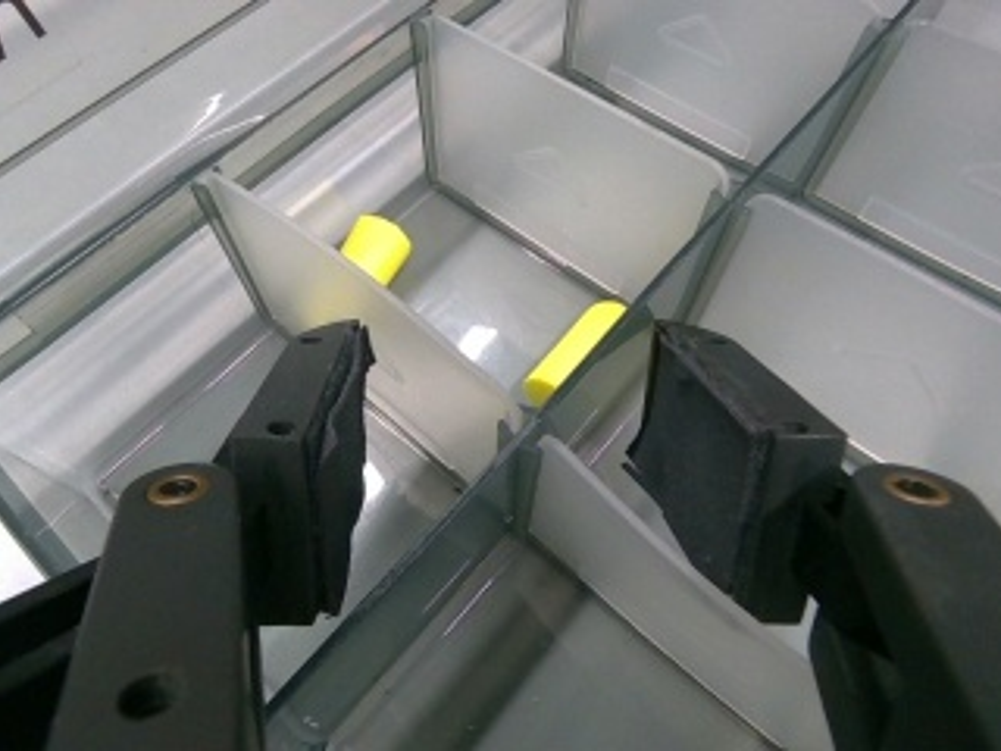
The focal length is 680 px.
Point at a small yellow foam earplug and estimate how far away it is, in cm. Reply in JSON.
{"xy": [380, 245], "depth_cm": 13.3}
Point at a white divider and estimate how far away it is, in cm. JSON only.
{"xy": [442, 398], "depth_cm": 9.3}
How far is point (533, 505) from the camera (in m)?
0.095
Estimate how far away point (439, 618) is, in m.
0.110
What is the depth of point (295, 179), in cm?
14.5
